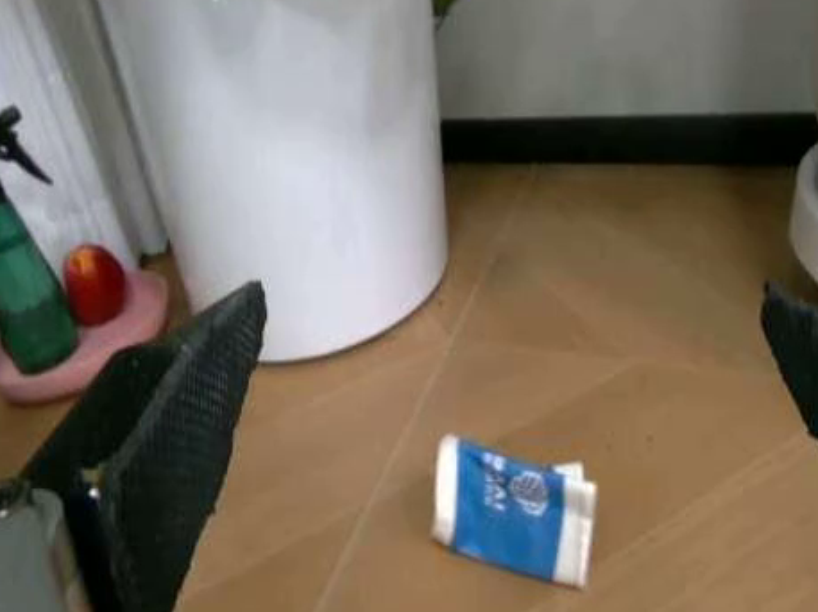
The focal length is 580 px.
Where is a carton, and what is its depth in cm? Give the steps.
Location: (512, 512)
Opposite edges: (433, 494), (592, 529)
Size in the image = √((592 - 433)² + (529 - 494)²) = 163 px
Real size ≈ 11.5 cm
Depth = focal length × real size / size in the image = 580 × 11.5 / 163 = 40.9 cm
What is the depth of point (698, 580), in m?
0.402
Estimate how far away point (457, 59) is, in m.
0.979
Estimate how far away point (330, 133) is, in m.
0.571
